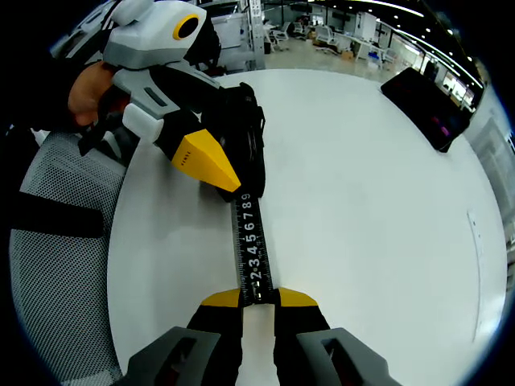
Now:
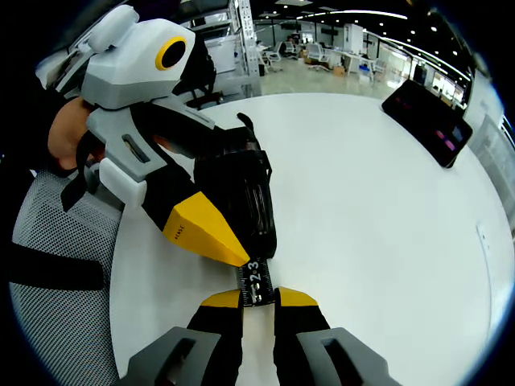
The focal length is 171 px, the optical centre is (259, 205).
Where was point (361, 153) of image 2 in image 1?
[354, 124]
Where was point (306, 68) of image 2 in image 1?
[313, 50]
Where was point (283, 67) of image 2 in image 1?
[290, 47]
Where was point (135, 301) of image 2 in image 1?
[134, 245]
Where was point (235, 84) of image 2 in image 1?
[239, 60]
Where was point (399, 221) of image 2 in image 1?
[386, 184]
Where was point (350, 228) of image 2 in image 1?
[337, 181]
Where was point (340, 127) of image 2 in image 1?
[337, 100]
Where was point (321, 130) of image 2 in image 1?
[318, 101]
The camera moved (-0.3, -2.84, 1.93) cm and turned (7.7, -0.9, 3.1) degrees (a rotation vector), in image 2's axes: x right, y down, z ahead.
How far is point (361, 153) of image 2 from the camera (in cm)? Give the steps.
Same point in image 1: (354, 124)
Lens distortion: too large to triangulate
Depth ≈ 19.3 cm
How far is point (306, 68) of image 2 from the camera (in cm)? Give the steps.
Same point in image 1: (313, 50)
Lens distortion: too large to triangulate
Depth ≈ 271.1 cm
